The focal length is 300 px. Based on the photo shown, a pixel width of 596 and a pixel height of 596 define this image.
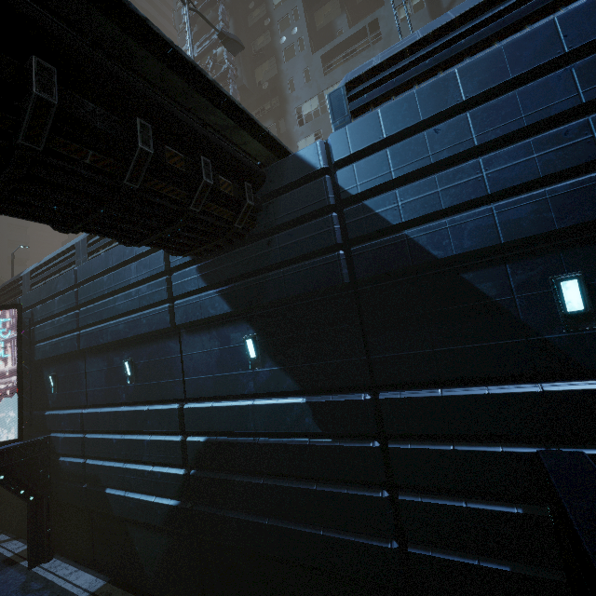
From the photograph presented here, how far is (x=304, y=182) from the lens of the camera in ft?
24.4

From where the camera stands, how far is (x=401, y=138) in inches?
248

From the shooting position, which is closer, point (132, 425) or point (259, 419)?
point (259, 419)

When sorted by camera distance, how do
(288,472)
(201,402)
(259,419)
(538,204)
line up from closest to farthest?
(538,204) → (288,472) → (259,419) → (201,402)

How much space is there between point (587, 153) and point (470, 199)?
1.65 m

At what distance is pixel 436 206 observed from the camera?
574 cm

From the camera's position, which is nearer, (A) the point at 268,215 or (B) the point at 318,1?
(A) the point at 268,215

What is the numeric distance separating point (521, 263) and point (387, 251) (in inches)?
89.6

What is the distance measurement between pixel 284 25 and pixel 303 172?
28071 mm

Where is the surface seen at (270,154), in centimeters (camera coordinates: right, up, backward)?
(-71, 372, -770)

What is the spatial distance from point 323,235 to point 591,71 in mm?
5078

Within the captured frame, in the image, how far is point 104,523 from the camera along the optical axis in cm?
1106

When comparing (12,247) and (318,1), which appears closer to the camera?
(318,1)

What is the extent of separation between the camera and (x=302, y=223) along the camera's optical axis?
7484 mm

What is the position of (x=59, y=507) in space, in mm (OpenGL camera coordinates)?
(-10289, -9005, -12836)

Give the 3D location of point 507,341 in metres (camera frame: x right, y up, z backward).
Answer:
(3.67, -0.76, -5.24)

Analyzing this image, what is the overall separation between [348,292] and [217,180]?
3.80m

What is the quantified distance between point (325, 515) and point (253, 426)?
8.32ft

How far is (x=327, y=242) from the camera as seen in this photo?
6.87 metres

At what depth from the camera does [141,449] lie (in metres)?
9.88

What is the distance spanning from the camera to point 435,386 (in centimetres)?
591

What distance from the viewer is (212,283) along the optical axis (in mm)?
8641

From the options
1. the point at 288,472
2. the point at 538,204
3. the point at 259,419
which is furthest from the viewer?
the point at 259,419
